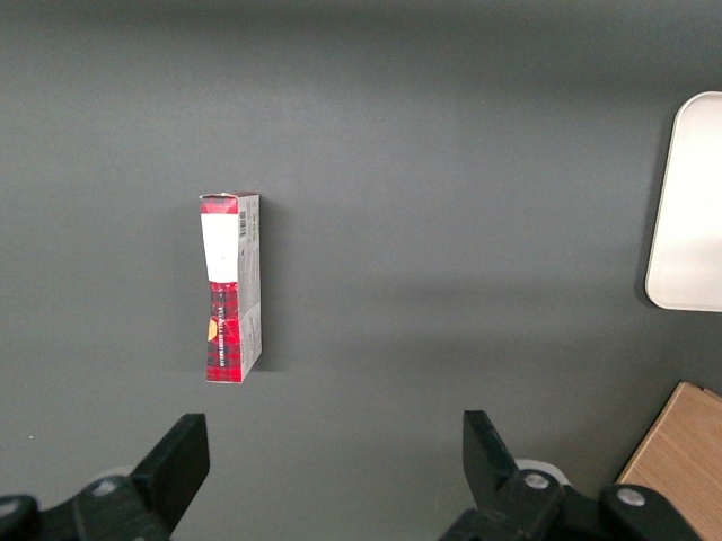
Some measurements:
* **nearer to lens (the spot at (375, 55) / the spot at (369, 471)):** The spot at (375, 55).
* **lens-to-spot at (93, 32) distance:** 482 mm.
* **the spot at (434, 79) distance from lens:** 495 mm.
